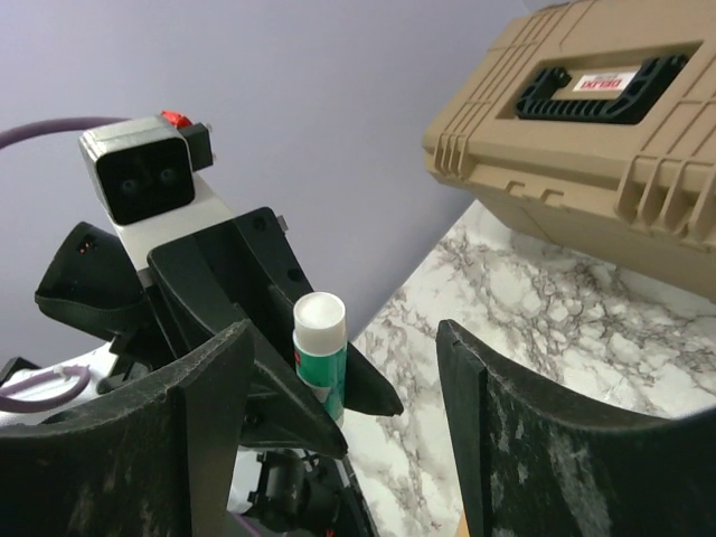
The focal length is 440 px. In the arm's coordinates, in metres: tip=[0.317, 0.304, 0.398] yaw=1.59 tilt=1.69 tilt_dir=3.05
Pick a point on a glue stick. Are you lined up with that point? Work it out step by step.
Glue stick: at (319, 312)
Spot straight below the gripper: (344, 329)
Gap right in the image ≈ -0.004 m
Gap up in the image ≈ 0.005 m
Image right, in the arm's axes = (cos(yaw), sin(yaw)) = (cos(1.59), sin(1.59)) = (-0.019, 1.000)
Image up, in the arm's axes = (-sin(yaw), cos(yaw)) = (-1.000, -0.019)
Move = gap right * image right + gap up * image up = -0.004 * (-0.019, 1.000) + 0.005 * (-1.000, -0.019) = (-0.005, -0.004) m
Goal = tip + move = (0.317, 0.304) + (-0.005, -0.004) = (0.312, 0.300) m
Distance to move = sqrt((-0.005)^2 + (-0.004)^2) = 0.006 m
Lined up (within 0.02 m)? 0.006 < 0.02, so yes
